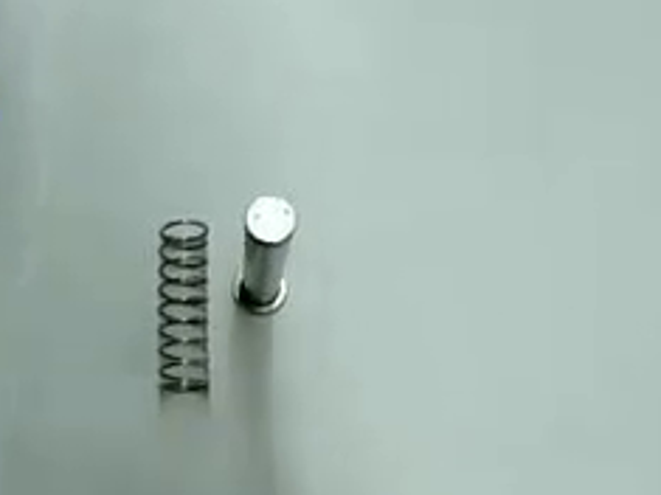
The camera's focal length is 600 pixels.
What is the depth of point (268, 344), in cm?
18.5
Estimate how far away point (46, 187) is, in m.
0.186
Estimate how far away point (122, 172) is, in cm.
19.2
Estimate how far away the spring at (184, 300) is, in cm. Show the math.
True size ≈ 5.5 cm
Edges: (184, 220), (184, 389)
Apparent size = 389 − 220 = 169 px
Distance = focal length × true size / apparent size = 600 × 5.5 / 169 = 19.5 cm
